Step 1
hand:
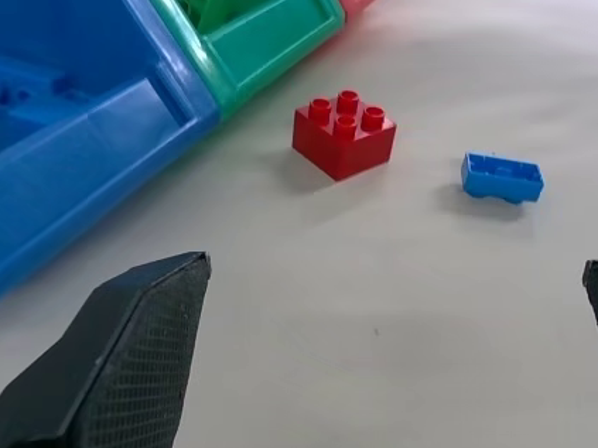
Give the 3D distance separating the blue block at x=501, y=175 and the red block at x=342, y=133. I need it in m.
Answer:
~0.07 metres
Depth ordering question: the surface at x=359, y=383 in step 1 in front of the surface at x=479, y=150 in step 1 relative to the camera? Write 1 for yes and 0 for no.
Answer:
1
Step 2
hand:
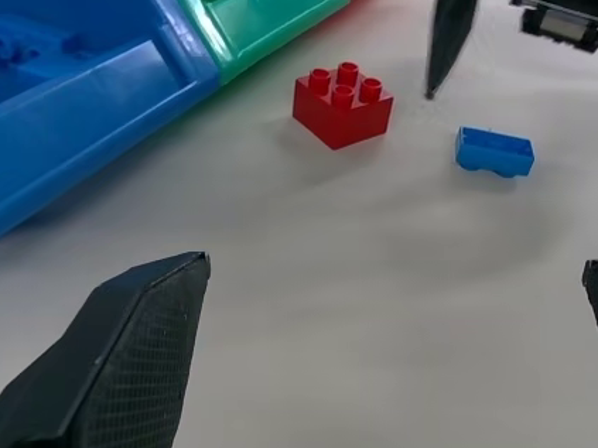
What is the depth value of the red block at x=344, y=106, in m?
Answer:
Approximately 0.23 metres.
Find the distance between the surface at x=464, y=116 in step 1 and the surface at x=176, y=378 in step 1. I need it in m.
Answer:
Roughly 0.22 metres.
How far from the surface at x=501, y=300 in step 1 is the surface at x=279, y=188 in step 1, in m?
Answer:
Just about 0.09 metres.
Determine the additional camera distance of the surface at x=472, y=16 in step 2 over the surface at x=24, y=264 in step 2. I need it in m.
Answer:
Just about 0.07 metres.
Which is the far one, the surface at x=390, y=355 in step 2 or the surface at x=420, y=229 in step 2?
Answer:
That would be the surface at x=420, y=229 in step 2.
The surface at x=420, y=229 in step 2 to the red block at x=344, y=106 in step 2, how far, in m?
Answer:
Best guess: 0.06 metres.
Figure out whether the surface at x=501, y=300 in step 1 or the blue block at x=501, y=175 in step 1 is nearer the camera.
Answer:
Pretty sure it's the surface at x=501, y=300 in step 1.
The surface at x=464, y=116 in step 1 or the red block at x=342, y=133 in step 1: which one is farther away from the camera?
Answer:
The surface at x=464, y=116 in step 1 is deeper.
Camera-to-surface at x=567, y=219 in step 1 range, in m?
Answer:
It's roughly 0.21 metres from the lens.
